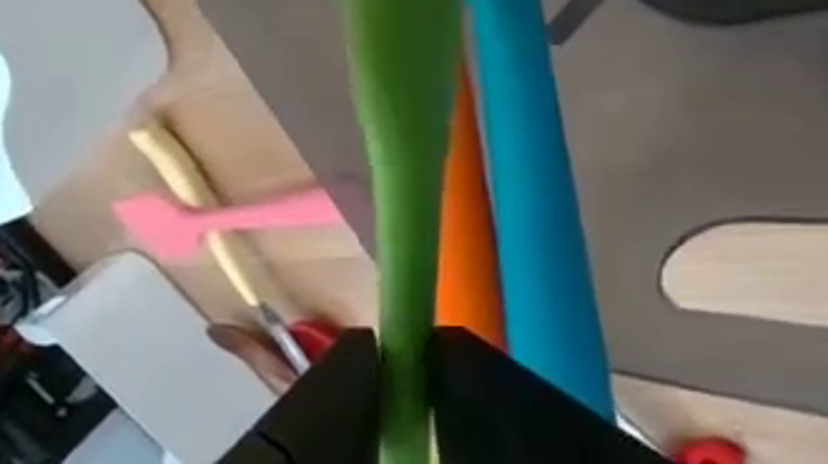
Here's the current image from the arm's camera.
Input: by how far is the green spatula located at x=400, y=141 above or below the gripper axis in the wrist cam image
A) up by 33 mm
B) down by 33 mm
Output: A
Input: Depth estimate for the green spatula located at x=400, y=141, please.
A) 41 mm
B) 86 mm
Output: B
